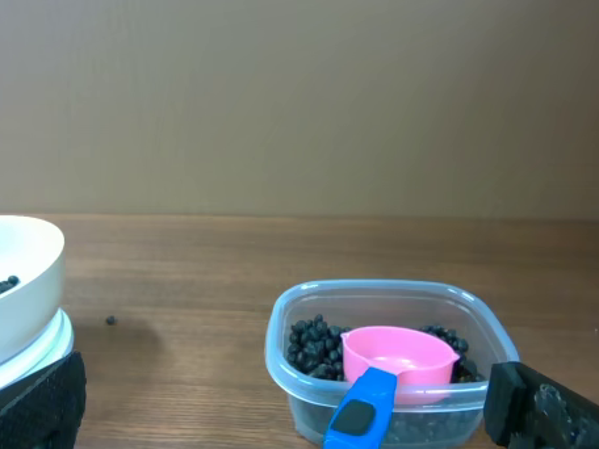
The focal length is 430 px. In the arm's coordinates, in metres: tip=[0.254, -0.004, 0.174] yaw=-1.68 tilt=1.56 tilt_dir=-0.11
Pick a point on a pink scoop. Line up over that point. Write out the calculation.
Pink scoop: at (403, 351)
Spot straight below the gripper: below the image
Gap right in the image ≈ 0.081 m
Gap up in the image ≈ 0.172 m
Image right, in the arm's axes = (cos(yaw), sin(yaw)) = (cos(-1.68), sin(-1.68)) = (-0.109, -0.994)
Image up, in the arm's axes = (-sin(yaw), cos(yaw)) = (0.994, -0.109)
Move = gap right × image right + gap up × image up = 0.081 × (-0.109, -0.994) + 0.172 × (0.994, -0.109) = (0.162, -0.099) m
Target = tip + move = (0.254, -0.004) + (0.162, -0.099) = (0.416, -0.103) m
Length of the move = √(0.162² + (-0.099)²) = 0.190 m
Already lined up (within 0.02 m)? 0.190 ≥ 0.02, so no
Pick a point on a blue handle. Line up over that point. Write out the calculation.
Blue handle: at (359, 423)
Spot straight below the gripper: below the image
Gap right in the image ≈ 0.031 m
Gap up in the image ≈ 0.067 m
Image right, in the arm's axes = (cos(yaw), sin(yaw)) = (cos(-1.68), sin(-1.68)) = (-0.109, -0.994)
Image up, in the arm's axes = (-sin(yaw), cos(yaw)) = (0.994, -0.109)
Move = gap right × image right + gap up × image up = 0.031 × (-0.109, -0.994) + 0.067 × (0.994, -0.109) = (0.063, -0.038) m
Target = tip + move = (0.254, -0.004) + (0.063, -0.038) = (0.317, -0.042) m
Length of the move = √(0.063² + (-0.038)²) = 0.074 m
Already lined up (within 0.02 m)? 0.074 ≥ 0.02, so no
